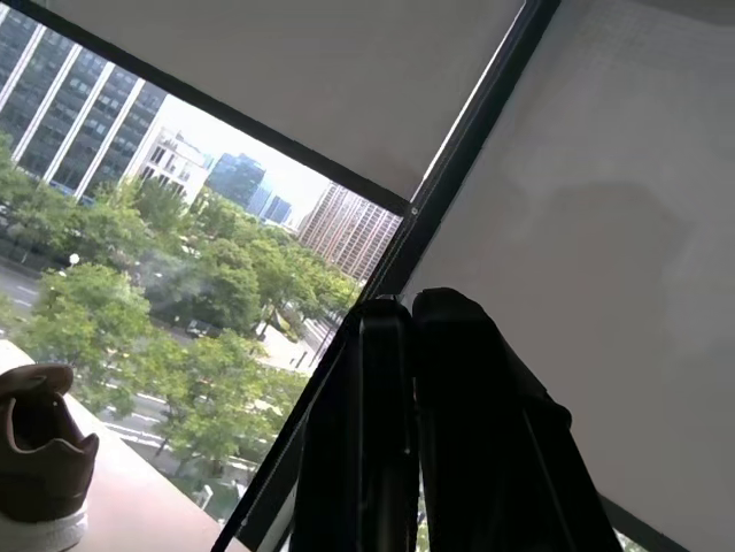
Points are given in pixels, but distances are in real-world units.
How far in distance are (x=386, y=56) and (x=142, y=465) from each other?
643mm

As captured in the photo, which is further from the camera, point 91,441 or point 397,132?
point 397,132

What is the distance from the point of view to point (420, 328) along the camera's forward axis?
0.078m

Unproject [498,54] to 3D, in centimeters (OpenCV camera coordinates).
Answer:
(19.6, -31.4, 63.9)

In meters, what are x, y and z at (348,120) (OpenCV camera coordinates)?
(-0.017, -0.227, 0.659)

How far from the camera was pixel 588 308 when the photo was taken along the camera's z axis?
1.999 ft

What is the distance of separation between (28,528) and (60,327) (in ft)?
2.161

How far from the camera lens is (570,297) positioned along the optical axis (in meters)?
0.615

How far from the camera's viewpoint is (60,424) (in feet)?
1.375

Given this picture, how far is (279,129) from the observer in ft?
2.229

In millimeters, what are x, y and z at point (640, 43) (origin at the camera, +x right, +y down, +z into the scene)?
(384, -321, 618)

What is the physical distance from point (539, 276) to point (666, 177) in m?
0.210

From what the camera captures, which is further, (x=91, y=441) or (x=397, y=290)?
(x=397, y=290)

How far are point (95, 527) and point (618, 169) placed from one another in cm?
74.7

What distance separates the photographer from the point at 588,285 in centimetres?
61.1

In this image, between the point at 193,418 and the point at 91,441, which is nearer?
the point at 91,441

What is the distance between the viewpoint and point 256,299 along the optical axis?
870mm

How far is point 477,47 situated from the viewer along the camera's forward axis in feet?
2.097

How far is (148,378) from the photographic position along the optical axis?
0.906m

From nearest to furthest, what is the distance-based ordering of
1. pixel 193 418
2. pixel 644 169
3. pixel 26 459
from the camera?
pixel 26 459 < pixel 644 169 < pixel 193 418

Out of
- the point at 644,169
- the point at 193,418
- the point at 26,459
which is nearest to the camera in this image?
the point at 26,459

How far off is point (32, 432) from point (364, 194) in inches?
18.37

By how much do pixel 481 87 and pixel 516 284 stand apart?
0.920 feet
